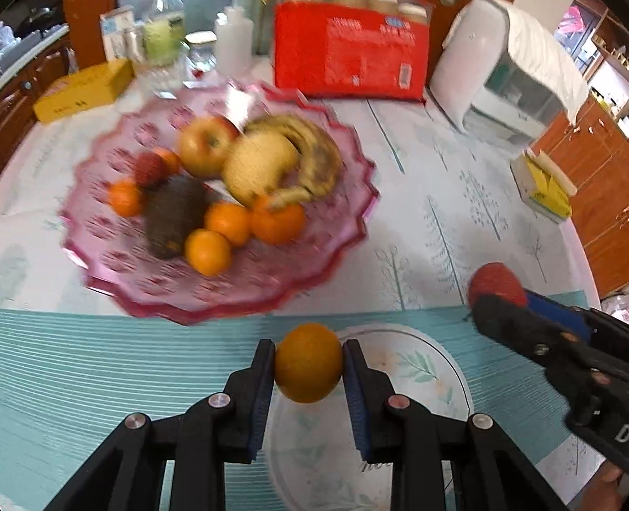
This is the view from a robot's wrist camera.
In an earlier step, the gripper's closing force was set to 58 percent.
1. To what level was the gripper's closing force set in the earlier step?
The gripper's closing force was set to 58 percent.
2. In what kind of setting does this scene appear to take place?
A home kitchen
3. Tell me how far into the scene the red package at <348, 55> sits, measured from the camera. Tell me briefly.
Roughly 33.8 cm from the viewpoint.
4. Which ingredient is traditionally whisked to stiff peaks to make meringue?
Egg whites
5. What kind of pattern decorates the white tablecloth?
The white tablecloth is decorated with delicate plant and leaf sprigs.
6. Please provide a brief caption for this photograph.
Robotic grippers handling fruit at a table
